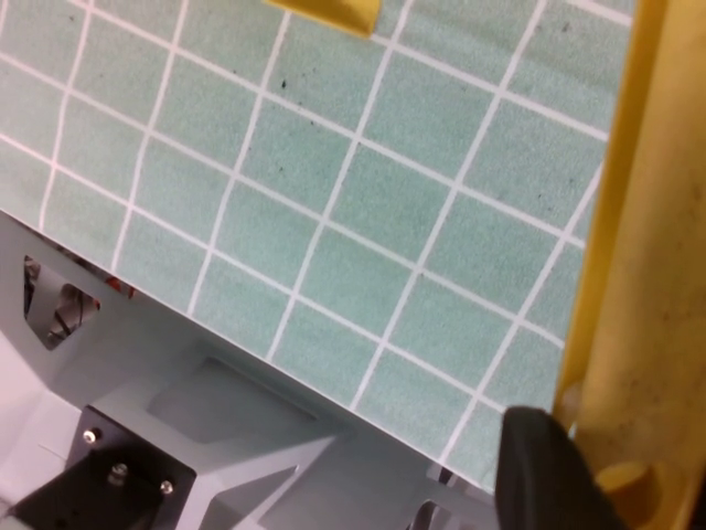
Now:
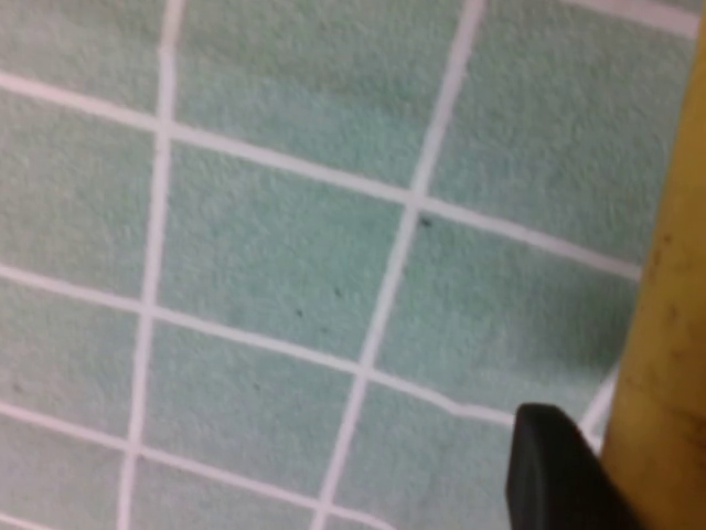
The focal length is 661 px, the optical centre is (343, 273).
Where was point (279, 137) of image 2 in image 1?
[556, 103]
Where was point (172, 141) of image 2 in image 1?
[501, 99]
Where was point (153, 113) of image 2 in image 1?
[497, 85]
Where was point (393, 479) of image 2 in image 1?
[565, 311]
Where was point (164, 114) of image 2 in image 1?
[503, 86]
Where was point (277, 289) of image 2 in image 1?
[530, 184]
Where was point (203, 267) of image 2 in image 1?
[495, 166]
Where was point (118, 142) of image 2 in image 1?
[475, 96]
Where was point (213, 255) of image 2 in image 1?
[502, 160]
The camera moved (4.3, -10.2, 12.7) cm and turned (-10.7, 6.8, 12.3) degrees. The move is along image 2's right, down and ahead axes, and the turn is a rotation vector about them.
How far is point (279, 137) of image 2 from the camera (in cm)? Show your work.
Match in image 1: (556, 103)
Lens distortion: small
With the camera's turn undone = (556, 103) rotated by (10.7, -6.8, -12.3) degrees = (429, -65)
Shift in y = -65 - 137 = -202 px
Pixels from centre = -65 - 273 = -338 px
Depth = (focal length * move down - pixels from centre * move ahead) / shift = (661 * (-10.2) - (-338) * 12.7) / (-202) = (-6742.2 - (-4292.6)) / (-202) = -2449.6 / (-202) = 12.1 cm
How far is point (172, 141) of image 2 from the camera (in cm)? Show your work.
Match in image 1: (501, 99)
Lens distortion: small
With the camera's turn undone = (501, 99) rotated by (10.7, -6.8, -12.3) degrees = (373, -60)
Shift in x = 373 - 172 = 201 px
Pixels from centre = 373 - 343 = 30 px
Depth = (focal length * move right - pixels from centre * move ahead) / shift = (661 * 4.3 - 30 * 12.7) / 201 = (2842.3 - 381) / 201 = 2461.3 / 201 = 12.2 cm
